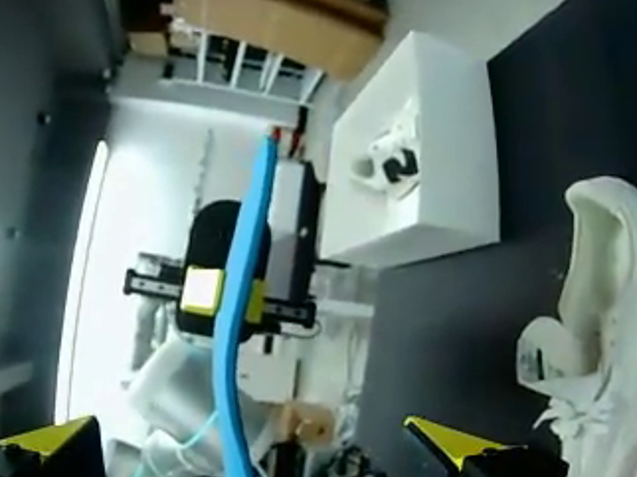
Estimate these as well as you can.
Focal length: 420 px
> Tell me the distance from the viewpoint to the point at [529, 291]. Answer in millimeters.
476 millimeters.
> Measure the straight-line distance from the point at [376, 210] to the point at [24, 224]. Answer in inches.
188.2 inches.
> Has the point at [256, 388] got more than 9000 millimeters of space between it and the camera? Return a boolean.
False
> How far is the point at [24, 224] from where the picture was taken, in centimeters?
407.5 centimeters.
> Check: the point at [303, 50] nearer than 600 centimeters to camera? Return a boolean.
True
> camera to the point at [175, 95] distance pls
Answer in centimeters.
476.3 centimeters.
